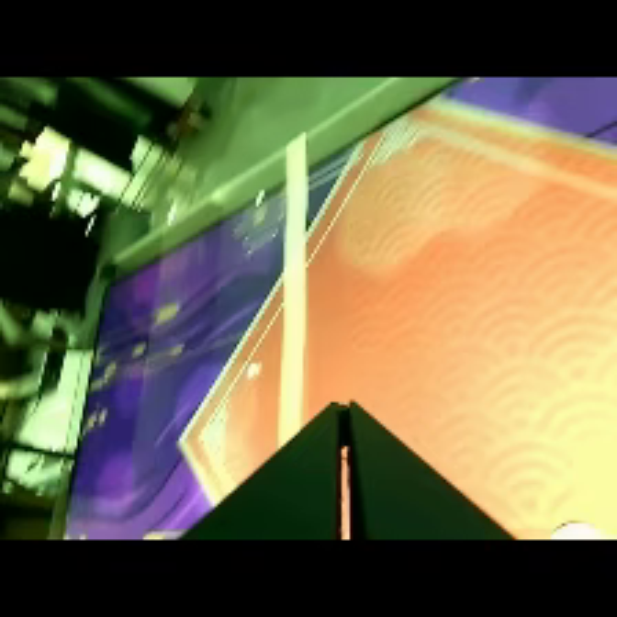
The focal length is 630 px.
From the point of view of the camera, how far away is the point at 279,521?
0.10 m

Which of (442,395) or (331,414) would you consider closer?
(331,414)

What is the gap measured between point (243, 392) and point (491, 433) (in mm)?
356

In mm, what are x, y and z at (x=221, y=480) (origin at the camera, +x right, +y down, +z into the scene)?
(-62, 181, 825)

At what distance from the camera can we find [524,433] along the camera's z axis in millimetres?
555

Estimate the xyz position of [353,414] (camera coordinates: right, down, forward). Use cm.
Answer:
(2.1, 1.8, 15.4)

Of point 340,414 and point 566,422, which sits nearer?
point 340,414

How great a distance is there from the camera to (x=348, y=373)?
0.71 m

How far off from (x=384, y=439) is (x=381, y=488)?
2.4cm

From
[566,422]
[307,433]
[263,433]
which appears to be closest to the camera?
[307,433]

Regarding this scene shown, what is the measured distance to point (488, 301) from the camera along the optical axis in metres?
0.62

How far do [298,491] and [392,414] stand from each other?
558 millimetres

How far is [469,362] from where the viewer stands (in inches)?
24.13

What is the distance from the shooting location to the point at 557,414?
541 millimetres

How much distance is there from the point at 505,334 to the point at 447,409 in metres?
0.09

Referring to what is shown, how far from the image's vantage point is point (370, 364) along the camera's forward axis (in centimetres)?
69.5

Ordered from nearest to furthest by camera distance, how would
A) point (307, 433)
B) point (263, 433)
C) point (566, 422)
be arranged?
point (307, 433), point (566, 422), point (263, 433)

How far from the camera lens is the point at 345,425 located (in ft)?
0.50

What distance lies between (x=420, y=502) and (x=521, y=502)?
48.2cm

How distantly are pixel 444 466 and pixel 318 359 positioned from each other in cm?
21.1

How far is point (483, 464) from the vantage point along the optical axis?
573 millimetres

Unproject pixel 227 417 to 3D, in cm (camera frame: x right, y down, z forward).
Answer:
(-5.7, 10.1, 85.3)
